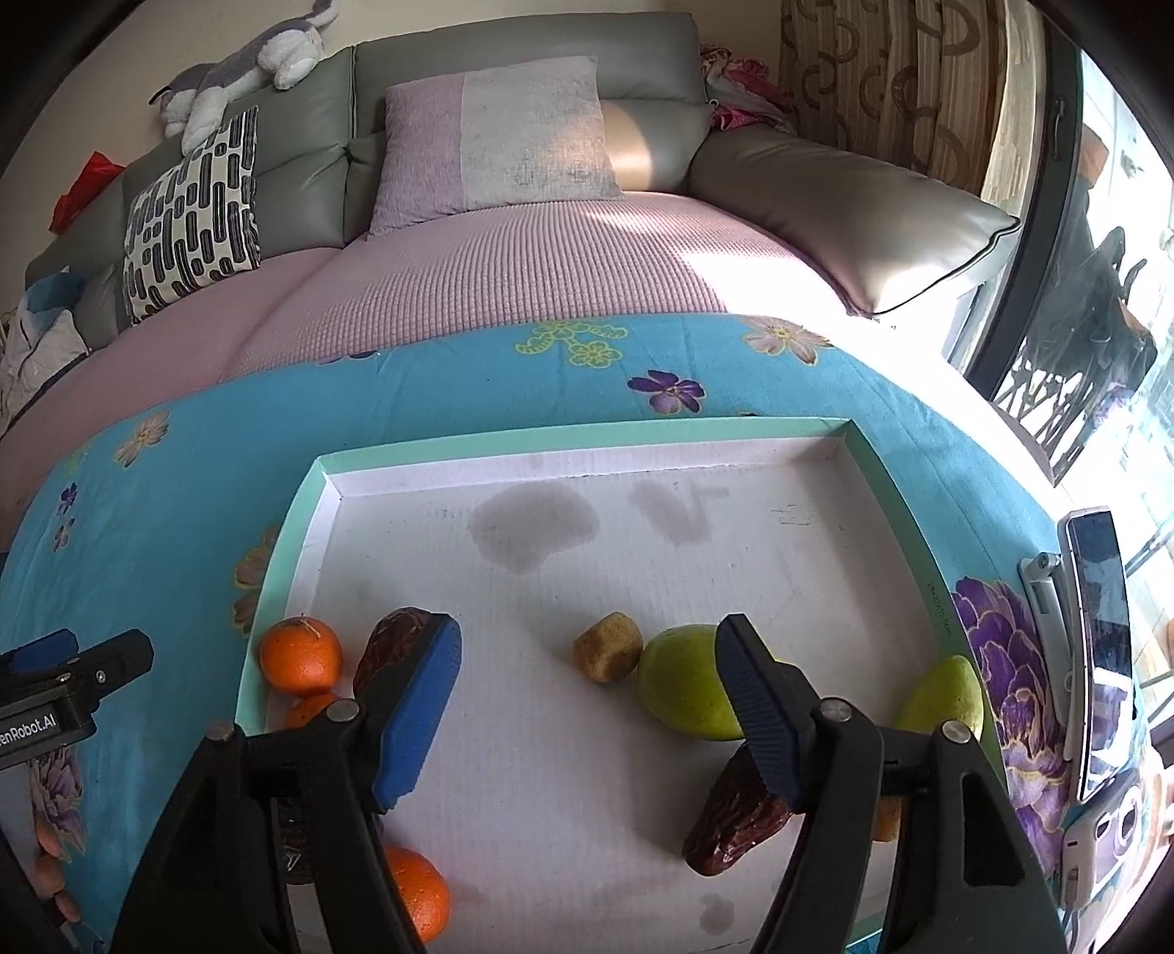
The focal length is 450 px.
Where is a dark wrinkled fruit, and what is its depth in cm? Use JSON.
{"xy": [388, 646], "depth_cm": 14.2}
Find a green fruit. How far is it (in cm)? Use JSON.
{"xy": [682, 690], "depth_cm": 13.5}
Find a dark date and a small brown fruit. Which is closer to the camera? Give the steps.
Dark date: pixel (734, 815), depth: about 10.9 cm
Small brown fruit: pixel (604, 657), depth: about 15.1 cm
Compare the depths: 10.9 < 15.1
Answer: dark date
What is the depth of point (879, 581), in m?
0.18
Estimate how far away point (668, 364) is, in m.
0.29
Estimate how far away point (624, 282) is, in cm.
39.0
